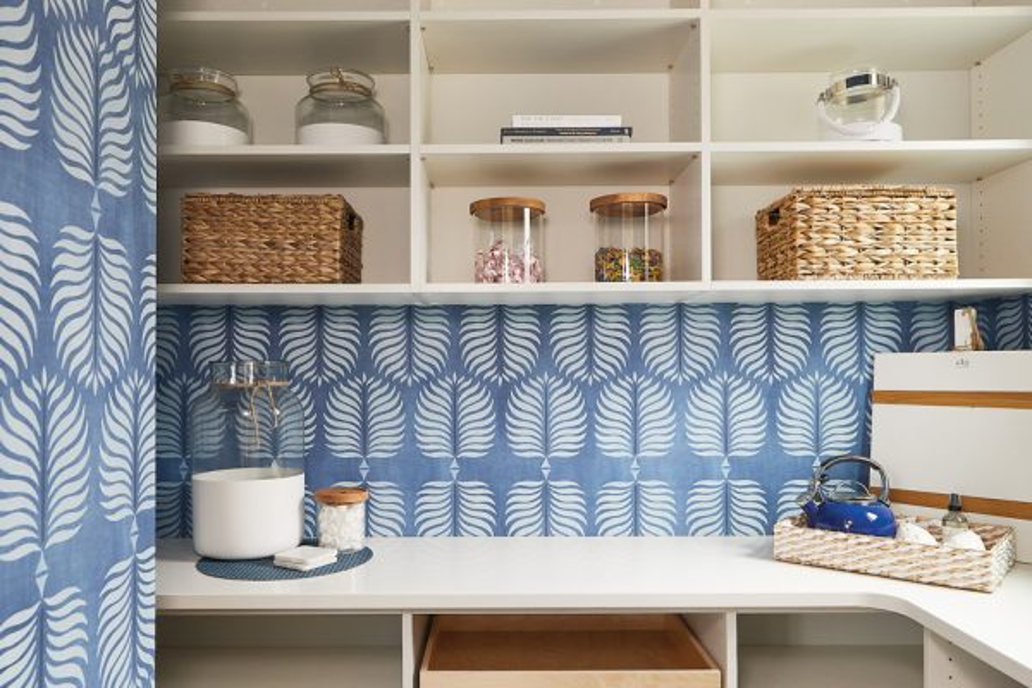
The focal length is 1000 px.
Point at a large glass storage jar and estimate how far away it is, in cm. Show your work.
Location: (246, 461)
Edge pixels: (245, 558), (250, 362)
Span in pixels = sqrt((250 - 245)^2 + (558 - 362)^2) = 196 px
True span: about 38.7 cm
Depth = focal length * true span / span in pixels = 1000 * 38.7 / 196 = 197.4 cm
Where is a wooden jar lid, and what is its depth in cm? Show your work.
Location: (628, 205)
Edge pixels: (590, 205), (666, 203)
Span in pixels = sqrt((666 - 590)^2 + (205 - 203)^2) = 76 px
True span: about 14.8 cm
Depth = focal length * true span / span in pixels = 1000 * 14.8 / 76 = 194.7 cm
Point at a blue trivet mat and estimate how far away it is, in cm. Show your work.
Location: (277, 571)
Edge pixels: (198, 570), (372, 556)
Span in pixels = sqrt((372 - 198)^2 + (570 - 556)^2) = 175 px
True span: about 31.5 cm
Depth = focal length * true span / span in pixels = 1000 * 31.5 / 175 = 180.0 cm
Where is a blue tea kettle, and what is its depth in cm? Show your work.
Location: (848, 503)
Edge pixels: (809, 489), (895, 518)
Span in pixels = sqrt((895 - 809)^2 + (518 - 489)^2) = 91 px
True span: about 16.6 cm
Depth = focal length * true span / span in pixels = 1000 * 16.6 / 91 = 182.4 cm
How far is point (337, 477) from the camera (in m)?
2.115
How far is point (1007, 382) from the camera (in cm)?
190.0
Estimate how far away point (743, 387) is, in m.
2.116
